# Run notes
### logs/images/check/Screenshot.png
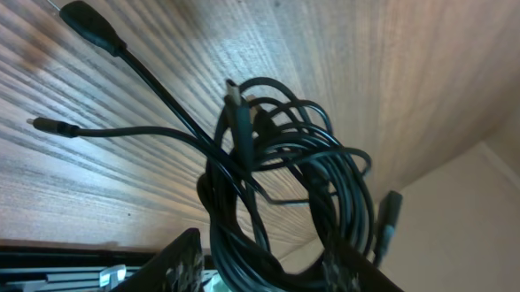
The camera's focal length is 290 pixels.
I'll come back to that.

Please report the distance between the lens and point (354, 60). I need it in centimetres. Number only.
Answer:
23.5
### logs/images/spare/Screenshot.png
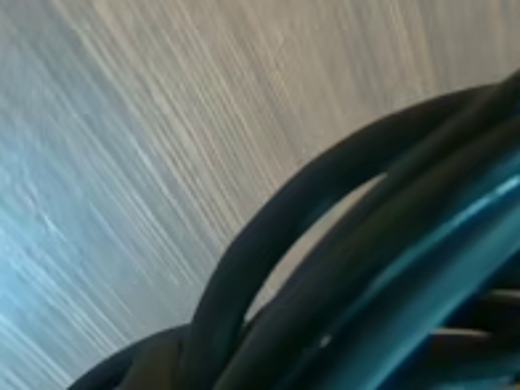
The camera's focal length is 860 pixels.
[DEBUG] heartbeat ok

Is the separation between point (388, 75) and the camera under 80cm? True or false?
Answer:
true
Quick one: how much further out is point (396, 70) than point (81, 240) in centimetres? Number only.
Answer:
11.0
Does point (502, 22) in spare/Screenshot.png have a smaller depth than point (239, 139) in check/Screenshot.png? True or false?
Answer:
false
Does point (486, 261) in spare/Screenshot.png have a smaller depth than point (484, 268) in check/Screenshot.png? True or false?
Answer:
true
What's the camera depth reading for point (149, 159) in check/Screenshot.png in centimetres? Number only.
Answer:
22.5
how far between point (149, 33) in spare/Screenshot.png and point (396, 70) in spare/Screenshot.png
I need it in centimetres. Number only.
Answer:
16.6
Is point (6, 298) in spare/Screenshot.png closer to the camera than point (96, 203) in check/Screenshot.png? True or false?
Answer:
false
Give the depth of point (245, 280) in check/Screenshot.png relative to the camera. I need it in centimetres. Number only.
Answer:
11.7
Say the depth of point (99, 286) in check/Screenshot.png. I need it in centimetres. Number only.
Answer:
33.2
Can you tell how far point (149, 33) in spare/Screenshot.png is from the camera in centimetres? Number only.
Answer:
29.2
